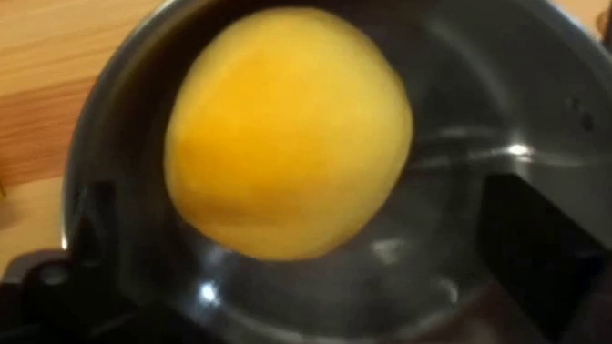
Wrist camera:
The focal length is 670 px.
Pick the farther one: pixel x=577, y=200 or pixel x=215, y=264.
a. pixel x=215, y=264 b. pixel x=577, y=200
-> a
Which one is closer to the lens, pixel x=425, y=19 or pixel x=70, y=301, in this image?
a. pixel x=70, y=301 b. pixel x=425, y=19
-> a
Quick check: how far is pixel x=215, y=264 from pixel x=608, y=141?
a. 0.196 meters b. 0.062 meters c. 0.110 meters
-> c
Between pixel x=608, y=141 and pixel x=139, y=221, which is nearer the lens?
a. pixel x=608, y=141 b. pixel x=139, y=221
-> a
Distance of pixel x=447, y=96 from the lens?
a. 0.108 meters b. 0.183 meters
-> b
